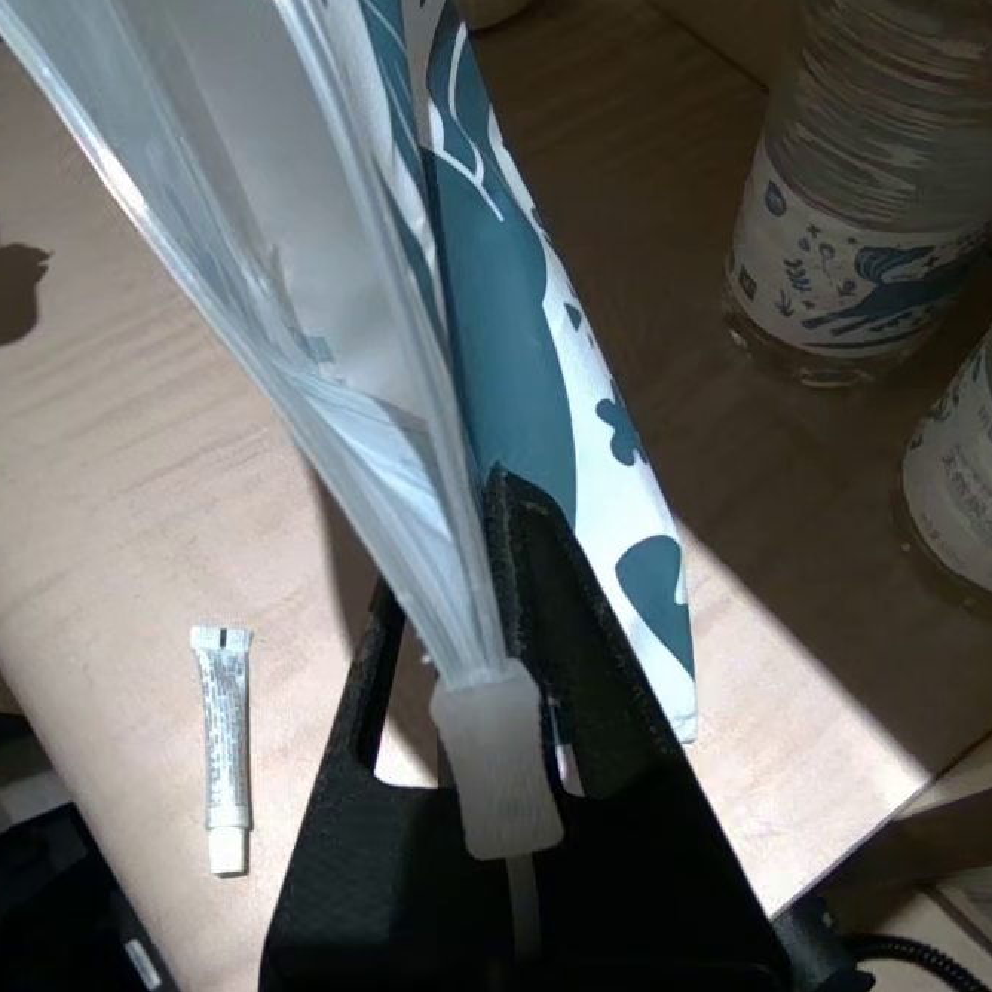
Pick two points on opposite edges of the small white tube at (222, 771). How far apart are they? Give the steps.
Real size: about 7.5 cm
Endpoints: (221, 627), (223, 876)
Size in the image = sqrt((223 - 221)^2 + (876 - 627)^2) = 249 px
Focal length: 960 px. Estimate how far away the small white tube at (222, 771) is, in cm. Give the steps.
Depth = focal length * real size / size in the image = 960 * 7.5 / 249 = 28.9 cm
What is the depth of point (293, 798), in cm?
28.4
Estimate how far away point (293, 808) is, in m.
0.283
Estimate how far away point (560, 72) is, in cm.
38.7
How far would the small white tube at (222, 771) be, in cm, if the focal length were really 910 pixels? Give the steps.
Depth = focal length * real size / size in the image = 910 * 7.5 / 249 = 27.4 cm
